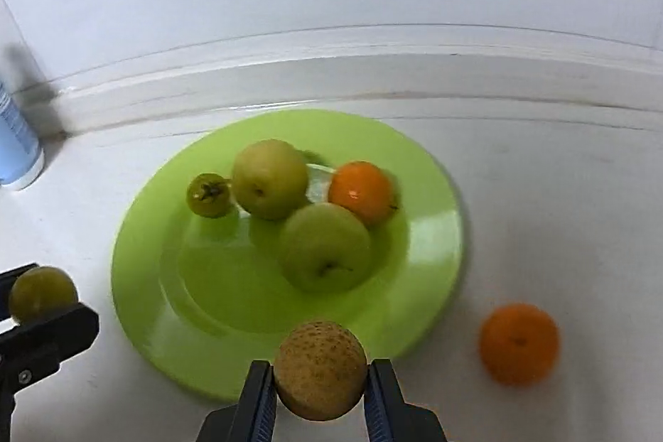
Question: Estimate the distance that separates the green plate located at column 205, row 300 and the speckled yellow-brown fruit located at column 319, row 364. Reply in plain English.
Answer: distance from the green plate located at column 205, row 300 to the speckled yellow-brown fruit located at column 319, row 364 is roughly 163 mm

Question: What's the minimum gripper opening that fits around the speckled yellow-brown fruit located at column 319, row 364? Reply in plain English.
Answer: The true width of the speckled yellow-brown fruit located at column 319, row 364 is 24 mm.

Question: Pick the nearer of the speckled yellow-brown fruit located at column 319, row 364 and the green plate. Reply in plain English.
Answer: Between the speckled yellow-brown fruit located at column 319, row 364 and the green plate, the one that comes first in depth is the speckled yellow-brown fruit.

